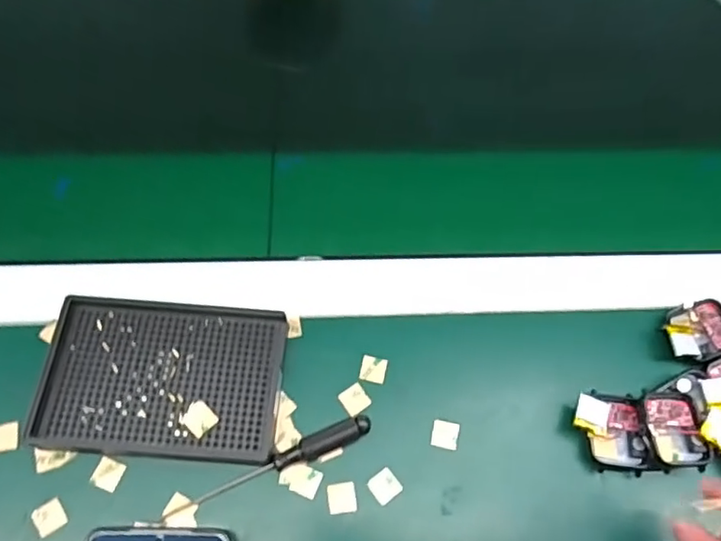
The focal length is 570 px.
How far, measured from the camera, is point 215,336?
14.07 inches

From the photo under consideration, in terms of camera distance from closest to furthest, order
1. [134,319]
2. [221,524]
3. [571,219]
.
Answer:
[221,524], [134,319], [571,219]

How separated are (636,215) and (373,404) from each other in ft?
1.216

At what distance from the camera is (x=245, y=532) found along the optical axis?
1.056ft

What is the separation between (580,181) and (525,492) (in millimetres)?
370

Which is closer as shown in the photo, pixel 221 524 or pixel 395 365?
pixel 221 524

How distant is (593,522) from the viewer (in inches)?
13.10

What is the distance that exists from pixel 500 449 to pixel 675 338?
0.136 meters

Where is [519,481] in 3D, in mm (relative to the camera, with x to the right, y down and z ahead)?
(94, 125, 339)

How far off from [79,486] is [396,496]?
18.3cm

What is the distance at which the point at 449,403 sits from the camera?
1.175ft

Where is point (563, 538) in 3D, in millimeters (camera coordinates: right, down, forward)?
(116, 153, 327)

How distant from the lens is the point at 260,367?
1.150 ft

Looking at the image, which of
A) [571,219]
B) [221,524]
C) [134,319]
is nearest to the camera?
[221,524]

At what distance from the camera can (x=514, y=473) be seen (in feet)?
1.117

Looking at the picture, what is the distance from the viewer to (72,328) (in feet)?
1.154

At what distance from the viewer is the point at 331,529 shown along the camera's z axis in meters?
0.325

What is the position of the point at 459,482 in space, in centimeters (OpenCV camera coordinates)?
(5.8, 12.5, 33.8)

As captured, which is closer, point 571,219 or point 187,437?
point 187,437

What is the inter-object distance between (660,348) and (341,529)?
0.233 m

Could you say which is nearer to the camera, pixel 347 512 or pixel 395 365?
pixel 347 512

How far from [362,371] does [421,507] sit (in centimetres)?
8.7

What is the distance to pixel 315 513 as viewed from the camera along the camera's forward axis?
328 mm
